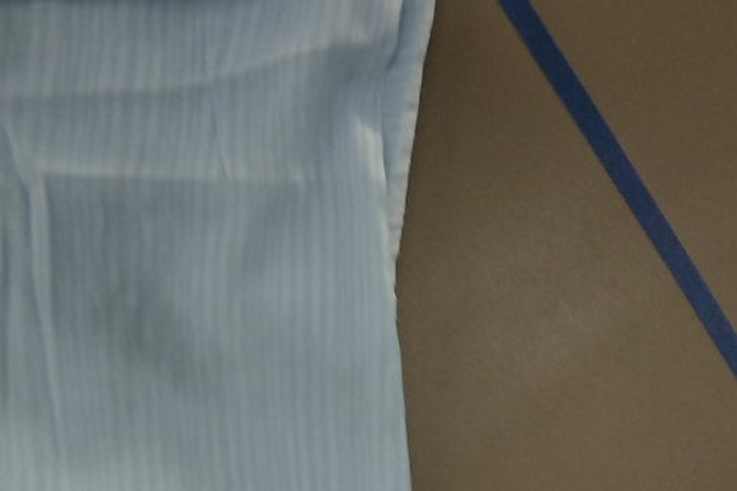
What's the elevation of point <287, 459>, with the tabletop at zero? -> 0.017 metres
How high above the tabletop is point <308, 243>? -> 0.017 metres
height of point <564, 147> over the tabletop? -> 0.000 metres
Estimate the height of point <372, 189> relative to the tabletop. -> 0.016 metres
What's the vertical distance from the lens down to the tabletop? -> 0.243 metres
